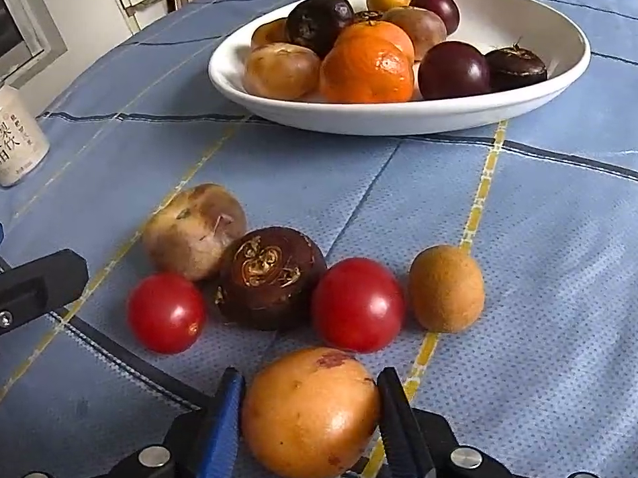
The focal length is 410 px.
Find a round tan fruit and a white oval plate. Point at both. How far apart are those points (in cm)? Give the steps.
Round tan fruit: at (311, 409), depth ~ 10.2 cm
White oval plate: at (494, 19), depth ~ 26.5 cm
Difference across the image ~ 28.4 cm
Depth difference = 26.5 - 10.2 = 16.3 cm
Distance = sqrt(difference across the image**2 + depth difference**2) = sqrt(28.4**2 + 16.3**2) = 32.7 cm
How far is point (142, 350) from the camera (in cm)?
15.9
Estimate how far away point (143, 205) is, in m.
0.225
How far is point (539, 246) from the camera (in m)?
0.147
